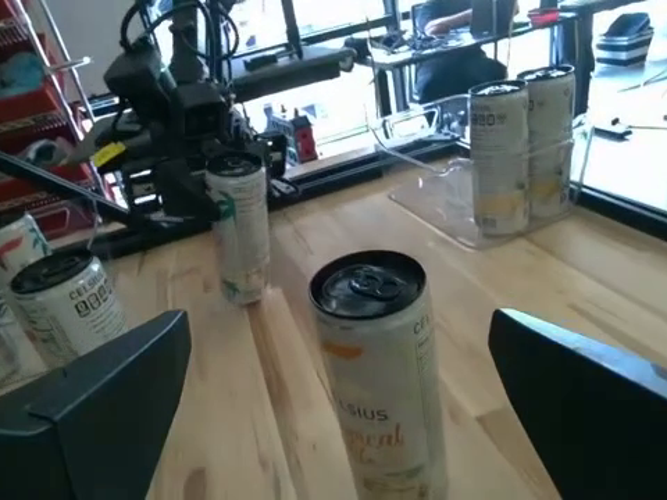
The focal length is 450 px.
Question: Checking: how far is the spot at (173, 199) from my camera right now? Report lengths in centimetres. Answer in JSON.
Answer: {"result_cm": 44.0}

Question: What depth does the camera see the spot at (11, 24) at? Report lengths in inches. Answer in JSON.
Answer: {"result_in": 69.6}

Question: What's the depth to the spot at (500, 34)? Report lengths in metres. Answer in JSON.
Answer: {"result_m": 2.492}

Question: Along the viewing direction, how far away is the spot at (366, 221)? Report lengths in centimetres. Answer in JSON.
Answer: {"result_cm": 62.2}

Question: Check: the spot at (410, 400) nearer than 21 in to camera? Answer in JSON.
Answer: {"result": true}

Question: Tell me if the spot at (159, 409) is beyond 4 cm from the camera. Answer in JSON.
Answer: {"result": true}

